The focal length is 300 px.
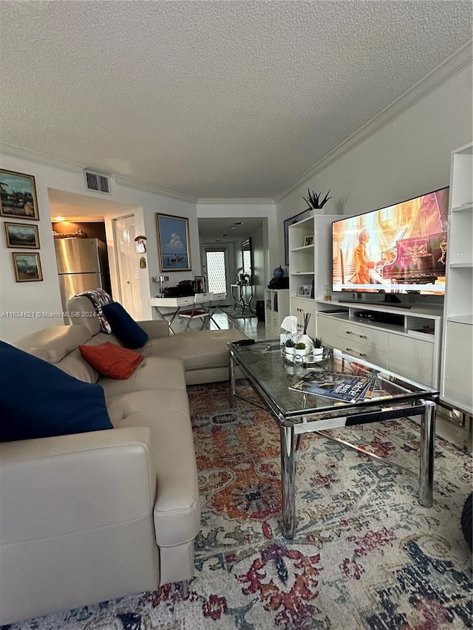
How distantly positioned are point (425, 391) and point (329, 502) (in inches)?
26.4

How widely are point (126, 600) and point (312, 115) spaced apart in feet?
11.1

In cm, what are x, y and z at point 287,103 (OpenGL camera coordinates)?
(43, 175, -252)

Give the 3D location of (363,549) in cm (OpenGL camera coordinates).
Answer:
(48, -90, -116)

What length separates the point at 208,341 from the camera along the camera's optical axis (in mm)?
2848

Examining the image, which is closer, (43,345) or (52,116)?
(43,345)

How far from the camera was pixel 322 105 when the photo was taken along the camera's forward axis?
8.38 ft

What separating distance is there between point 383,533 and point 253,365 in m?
1.03

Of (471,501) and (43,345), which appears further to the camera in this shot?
(43,345)

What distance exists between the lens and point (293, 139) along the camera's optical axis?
3209 mm

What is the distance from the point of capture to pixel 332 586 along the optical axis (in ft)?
3.38

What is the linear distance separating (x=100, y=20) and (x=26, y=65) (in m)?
0.69

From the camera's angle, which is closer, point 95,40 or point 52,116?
point 95,40

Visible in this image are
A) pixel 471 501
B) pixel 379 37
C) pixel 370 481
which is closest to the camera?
pixel 471 501

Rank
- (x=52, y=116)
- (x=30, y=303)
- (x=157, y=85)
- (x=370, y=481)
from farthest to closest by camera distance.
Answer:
(x=30, y=303) > (x=52, y=116) > (x=157, y=85) > (x=370, y=481)

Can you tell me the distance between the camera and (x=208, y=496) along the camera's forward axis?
57.4 inches

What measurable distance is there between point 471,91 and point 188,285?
3943 millimetres

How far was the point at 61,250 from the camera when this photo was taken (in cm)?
530

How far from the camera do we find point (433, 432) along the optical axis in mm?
1323

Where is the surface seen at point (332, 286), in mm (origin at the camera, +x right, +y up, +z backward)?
(1073, 313, -3381)

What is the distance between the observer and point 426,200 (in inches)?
85.0

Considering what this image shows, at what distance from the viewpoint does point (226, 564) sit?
3.67 ft

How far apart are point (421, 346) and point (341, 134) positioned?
2336mm
